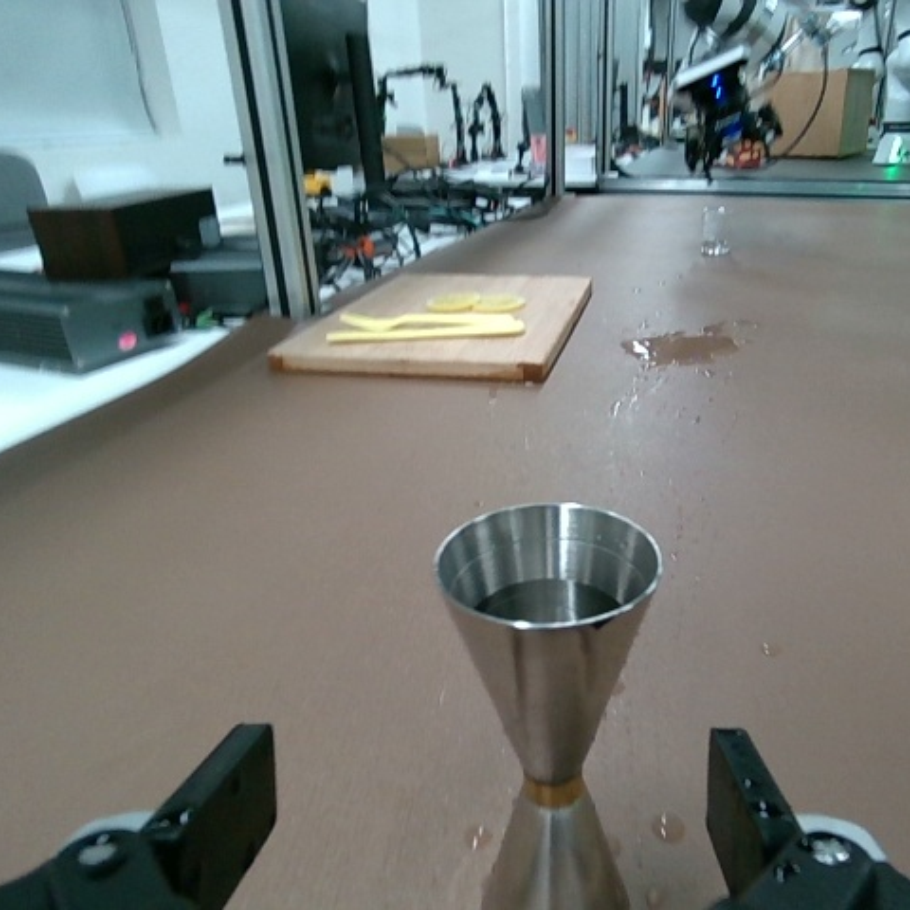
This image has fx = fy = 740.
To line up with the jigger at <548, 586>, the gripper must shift right.
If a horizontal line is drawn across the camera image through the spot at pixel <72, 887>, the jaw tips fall above it.
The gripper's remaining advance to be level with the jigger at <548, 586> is 14 mm.
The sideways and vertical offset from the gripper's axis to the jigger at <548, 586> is 12 mm right and 32 mm up.
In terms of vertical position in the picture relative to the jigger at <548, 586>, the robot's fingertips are further down.
